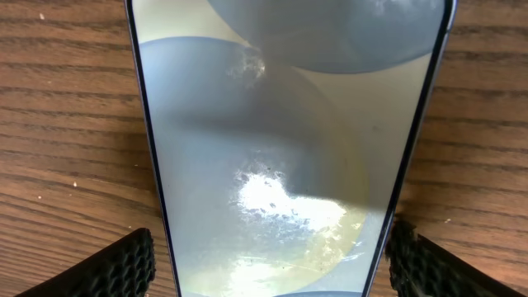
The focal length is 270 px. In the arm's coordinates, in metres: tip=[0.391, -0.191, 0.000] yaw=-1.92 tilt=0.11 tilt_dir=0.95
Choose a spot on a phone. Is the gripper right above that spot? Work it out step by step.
Phone: pixel (286, 82)
Spot straight below the gripper: (262, 238)
Error right in the image: about 0.007 m
Error up in the image: about 0.057 m
Image right, in the arm's axes = (cos(yaw), sin(yaw)) = (cos(-1.92), sin(-1.92)) = (-0.342, -0.940)
Image up, in the arm's axes = (-sin(yaw), cos(yaw)) = (0.940, -0.342)
Move = error right * image right + error up * image up = 0.007 * (-0.342, -0.940) + 0.057 * (0.940, -0.342) = (0.051, -0.026) m
New position = tip + move = (0.391, -0.191) + (0.051, -0.026) = (0.442, -0.217) m
Distance to move = sqrt(0.051^2 + (-0.026)^2) = 0.057 m
Lined up (within 0.02 m)? 0.057 >= 0.02, so no
